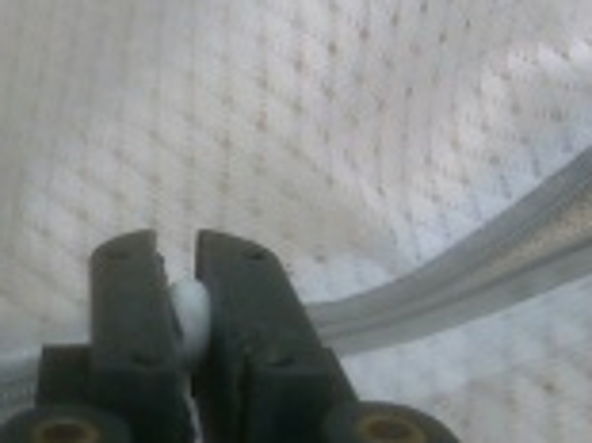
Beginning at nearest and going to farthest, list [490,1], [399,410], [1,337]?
[399,410] < [1,337] < [490,1]

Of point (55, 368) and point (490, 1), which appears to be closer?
point (55, 368)

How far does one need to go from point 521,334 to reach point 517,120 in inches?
1.60

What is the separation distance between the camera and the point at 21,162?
15.4cm

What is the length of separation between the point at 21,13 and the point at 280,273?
10.0 cm

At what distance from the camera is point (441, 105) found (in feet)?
0.556

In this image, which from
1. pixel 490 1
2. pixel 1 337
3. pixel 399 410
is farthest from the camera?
pixel 490 1

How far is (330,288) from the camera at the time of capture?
0.157m

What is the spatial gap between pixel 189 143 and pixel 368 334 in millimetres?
49

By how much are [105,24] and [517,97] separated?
0.266 feet

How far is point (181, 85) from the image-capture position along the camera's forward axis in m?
0.163

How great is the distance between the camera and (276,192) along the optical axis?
0.524 feet

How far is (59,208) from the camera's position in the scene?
0.153 m

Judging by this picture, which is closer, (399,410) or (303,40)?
(399,410)

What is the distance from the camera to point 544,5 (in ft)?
0.591

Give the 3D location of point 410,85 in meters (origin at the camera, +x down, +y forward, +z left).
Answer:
(-0.026, 0.170, -0.021)

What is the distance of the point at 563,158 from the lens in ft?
0.558

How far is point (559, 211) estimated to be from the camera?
0.550 feet

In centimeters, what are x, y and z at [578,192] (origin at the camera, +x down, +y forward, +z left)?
(-0.5, 16.9, -5.0)

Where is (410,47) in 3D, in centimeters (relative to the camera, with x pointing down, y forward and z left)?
(-3.4, 17.2, -2.1)

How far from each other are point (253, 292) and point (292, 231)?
67mm

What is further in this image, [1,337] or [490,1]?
[490,1]
